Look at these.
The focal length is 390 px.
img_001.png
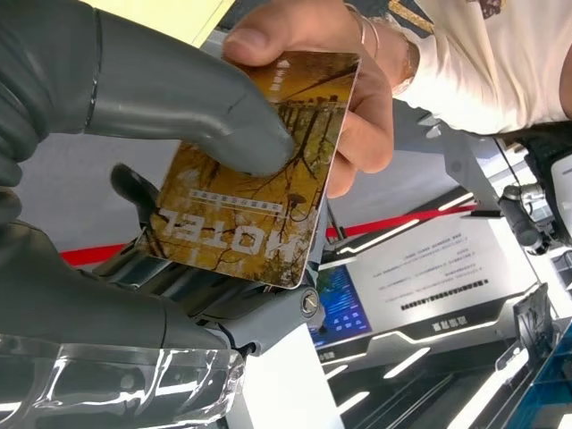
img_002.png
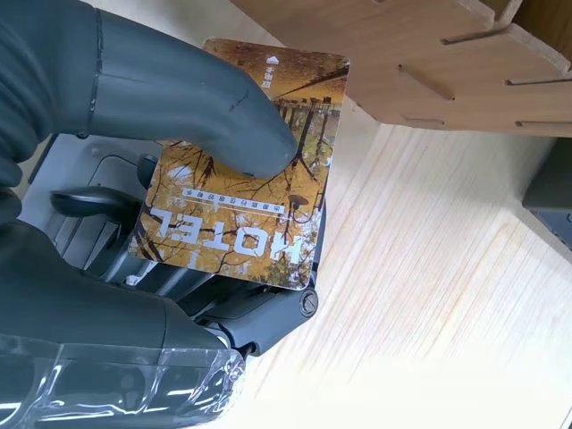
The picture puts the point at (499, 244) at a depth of 28 cm.
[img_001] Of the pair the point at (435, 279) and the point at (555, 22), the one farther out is the point at (435, 279).
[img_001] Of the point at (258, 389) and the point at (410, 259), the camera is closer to the point at (258, 389).
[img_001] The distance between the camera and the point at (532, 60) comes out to 56 cm.
